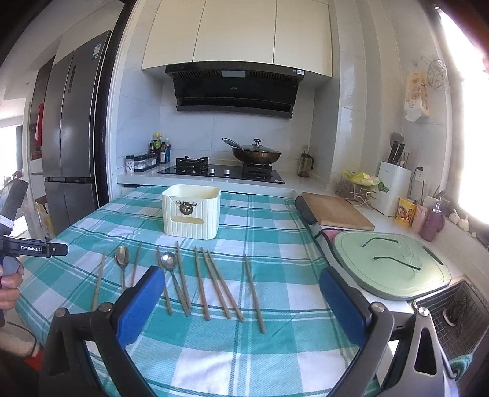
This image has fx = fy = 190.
Input: At what distance from the camera does the wok near (255,153) appear?
Output: 41.6 in.
Input: Confirm or deny: the cream utensil holder box near (191,207) is wider than 10 in.
Output: Nope.
Input: Seen from the camera, which is farther off, the cream utensil holder box near (191,207) or the wooden cutting board near (333,211)?
Output: The wooden cutting board.
